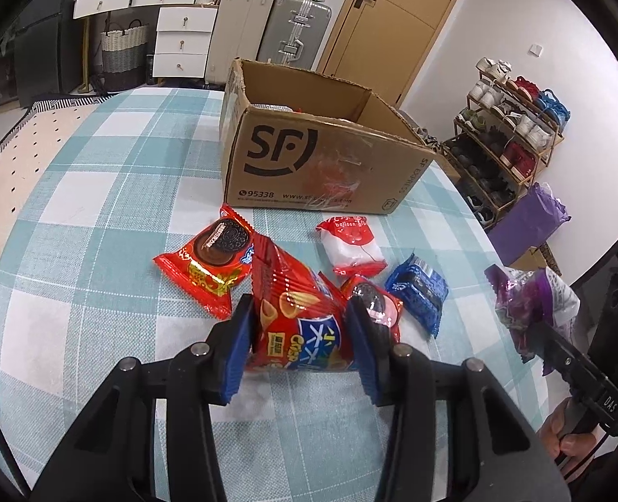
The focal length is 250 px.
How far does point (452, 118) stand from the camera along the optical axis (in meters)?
2.005

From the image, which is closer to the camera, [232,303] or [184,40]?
[232,303]

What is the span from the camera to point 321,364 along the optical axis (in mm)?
107

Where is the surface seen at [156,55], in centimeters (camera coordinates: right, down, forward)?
(-109.8, -138.6, 113.6)

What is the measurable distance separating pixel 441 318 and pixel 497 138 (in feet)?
6.494

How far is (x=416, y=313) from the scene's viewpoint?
0.246m

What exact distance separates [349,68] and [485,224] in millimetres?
1944

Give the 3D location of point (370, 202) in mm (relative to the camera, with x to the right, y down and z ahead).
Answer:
(77, -60, 305)

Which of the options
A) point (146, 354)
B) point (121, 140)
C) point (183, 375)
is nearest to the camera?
point (183, 375)

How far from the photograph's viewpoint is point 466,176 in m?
1.661

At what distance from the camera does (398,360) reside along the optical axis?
0.072m

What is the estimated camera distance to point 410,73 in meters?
2.173

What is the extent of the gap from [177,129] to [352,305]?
1.210ft

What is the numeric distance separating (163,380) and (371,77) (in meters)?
2.925

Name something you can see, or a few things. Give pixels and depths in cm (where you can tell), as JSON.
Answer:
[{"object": "red cookie pack", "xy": [210, 265], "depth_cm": 18.6}, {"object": "red crisp bag", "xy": [296, 318], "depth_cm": 10.4}, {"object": "checked table", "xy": [84, 224]}, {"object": "white-and-red pack", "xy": [351, 244], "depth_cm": 25.9}, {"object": "blue pack", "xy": [419, 293], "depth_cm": 24.3}, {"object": "box", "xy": [309, 163], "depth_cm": 23.4}]

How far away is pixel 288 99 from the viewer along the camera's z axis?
1.045ft

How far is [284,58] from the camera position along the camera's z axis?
130.4 centimetres

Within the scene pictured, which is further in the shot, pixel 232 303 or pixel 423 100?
pixel 423 100
